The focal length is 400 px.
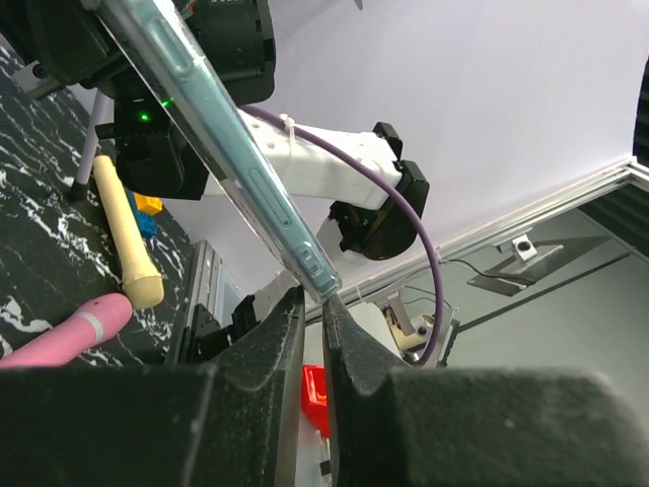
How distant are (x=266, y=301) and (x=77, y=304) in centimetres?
24.5

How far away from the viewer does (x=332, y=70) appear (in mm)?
668

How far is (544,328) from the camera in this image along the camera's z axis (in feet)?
9.26

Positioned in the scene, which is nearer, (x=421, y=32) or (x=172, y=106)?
(x=172, y=106)

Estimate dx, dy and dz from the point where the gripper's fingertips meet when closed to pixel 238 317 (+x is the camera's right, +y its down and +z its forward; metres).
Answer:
(-0.116, 0.088, 0.450)

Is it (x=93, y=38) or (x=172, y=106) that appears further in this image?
(x=93, y=38)

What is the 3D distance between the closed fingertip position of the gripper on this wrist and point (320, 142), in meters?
0.22

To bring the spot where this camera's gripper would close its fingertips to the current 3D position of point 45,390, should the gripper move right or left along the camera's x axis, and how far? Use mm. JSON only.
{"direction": "left", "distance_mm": 20}

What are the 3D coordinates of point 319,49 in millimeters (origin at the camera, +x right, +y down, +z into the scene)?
(5, -322, 645)

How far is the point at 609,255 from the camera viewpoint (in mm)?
3005

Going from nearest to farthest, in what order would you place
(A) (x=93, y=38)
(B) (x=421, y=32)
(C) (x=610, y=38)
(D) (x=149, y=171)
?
(A) (x=93, y=38)
(D) (x=149, y=171)
(B) (x=421, y=32)
(C) (x=610, y=38)

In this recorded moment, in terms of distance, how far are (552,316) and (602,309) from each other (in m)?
0.33

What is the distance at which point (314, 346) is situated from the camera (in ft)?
4.15

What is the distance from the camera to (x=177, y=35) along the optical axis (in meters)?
0.09

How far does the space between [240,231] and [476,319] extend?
260.2 centimetres

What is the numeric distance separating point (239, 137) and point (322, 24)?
61.4 cm

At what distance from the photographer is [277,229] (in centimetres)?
11.7

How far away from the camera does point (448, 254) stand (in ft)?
3.06

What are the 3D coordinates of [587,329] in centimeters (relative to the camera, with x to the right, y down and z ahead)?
(188.3, 57.3, 273.3)

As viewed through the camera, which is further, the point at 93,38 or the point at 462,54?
the point at 462,54

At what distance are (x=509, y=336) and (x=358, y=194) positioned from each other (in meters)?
2.91

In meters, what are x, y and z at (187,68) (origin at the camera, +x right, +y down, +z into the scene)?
(-0.030, -0.041, 0.090)

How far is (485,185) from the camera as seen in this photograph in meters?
0.88

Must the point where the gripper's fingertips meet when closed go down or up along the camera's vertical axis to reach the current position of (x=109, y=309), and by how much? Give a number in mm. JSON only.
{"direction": "down", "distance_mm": 48}

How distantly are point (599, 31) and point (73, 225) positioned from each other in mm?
907

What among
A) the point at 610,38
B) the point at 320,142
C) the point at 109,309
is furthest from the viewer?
the point at 610,38

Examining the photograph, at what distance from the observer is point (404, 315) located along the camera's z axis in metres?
1.03
